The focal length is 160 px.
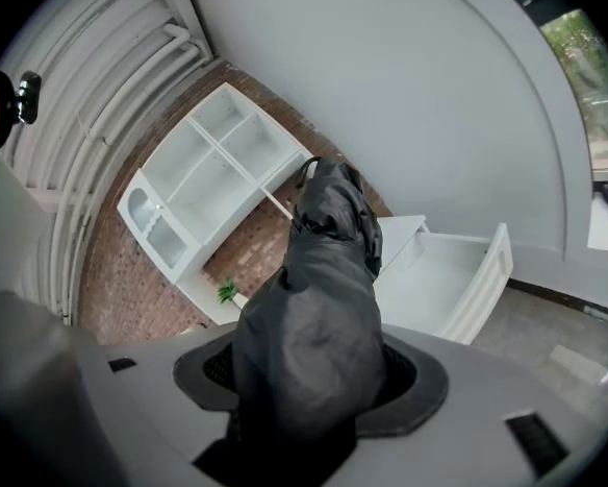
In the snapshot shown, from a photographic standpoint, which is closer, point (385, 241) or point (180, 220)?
point (385, 241)

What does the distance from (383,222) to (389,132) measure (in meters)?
0.448

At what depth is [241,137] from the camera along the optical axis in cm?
79.6

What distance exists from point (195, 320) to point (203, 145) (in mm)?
1398

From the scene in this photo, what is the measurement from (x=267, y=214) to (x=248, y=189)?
0.212m

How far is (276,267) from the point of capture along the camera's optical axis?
44.37 inches

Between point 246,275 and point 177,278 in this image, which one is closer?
point 177,278

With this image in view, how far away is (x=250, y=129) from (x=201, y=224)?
0.665 metres

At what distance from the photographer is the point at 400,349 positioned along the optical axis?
0.064 m

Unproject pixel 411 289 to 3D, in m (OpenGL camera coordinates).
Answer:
(0.323, -0.138, -0.407)

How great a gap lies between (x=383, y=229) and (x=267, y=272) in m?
0.835

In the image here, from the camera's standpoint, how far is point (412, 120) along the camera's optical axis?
0.467 metres

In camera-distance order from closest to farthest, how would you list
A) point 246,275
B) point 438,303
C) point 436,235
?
point 438,303 < point 436,235 < point 246,275

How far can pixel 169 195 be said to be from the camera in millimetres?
834

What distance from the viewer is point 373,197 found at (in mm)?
1132

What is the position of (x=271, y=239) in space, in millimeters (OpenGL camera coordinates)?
(-232, 30, -1101)

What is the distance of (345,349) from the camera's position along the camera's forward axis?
7.0 centimetres

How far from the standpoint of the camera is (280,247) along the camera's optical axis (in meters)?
1.115

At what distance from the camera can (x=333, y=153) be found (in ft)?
3.542

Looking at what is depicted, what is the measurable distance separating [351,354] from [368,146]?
1037 mm

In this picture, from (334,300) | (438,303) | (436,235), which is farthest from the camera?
(436,235)

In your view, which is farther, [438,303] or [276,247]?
[276,247]

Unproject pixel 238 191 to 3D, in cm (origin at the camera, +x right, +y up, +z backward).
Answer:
(-43.0, 34.4, -97.2)
